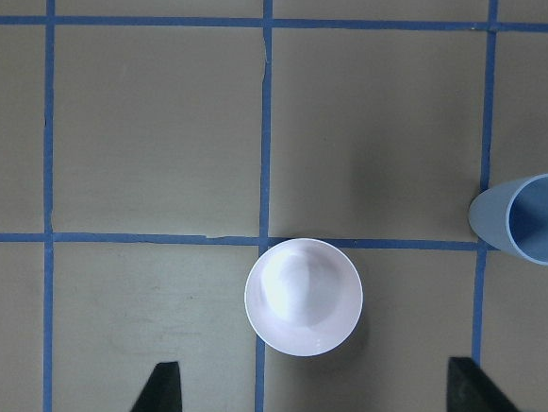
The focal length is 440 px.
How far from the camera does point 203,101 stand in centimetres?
48.1

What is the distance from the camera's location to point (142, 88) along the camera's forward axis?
48.2 centimetres

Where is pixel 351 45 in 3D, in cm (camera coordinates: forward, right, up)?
(47.0, 8.2, 17.0)

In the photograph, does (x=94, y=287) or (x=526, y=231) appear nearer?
(x=526, y=231)

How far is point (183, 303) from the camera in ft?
1.623

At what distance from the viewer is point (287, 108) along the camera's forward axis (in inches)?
18.81

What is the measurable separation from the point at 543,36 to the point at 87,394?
63.7 centimetres

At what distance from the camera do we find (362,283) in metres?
0.487

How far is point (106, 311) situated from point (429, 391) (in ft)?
1.231

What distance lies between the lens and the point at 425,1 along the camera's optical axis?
18.24 inches

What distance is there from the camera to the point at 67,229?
49.5 cm

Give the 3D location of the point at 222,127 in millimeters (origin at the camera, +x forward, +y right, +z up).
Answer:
(482, -56, 86)

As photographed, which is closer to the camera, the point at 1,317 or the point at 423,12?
the point at 423,12

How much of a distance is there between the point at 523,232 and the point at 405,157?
5.81 inches

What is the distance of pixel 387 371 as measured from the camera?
492 mm

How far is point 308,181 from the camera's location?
482mm

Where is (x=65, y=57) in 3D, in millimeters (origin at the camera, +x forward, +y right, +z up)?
(483, -226, 161)

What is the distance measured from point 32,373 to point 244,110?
1.261ft

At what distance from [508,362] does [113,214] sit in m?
0.470

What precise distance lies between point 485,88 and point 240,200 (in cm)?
28.9
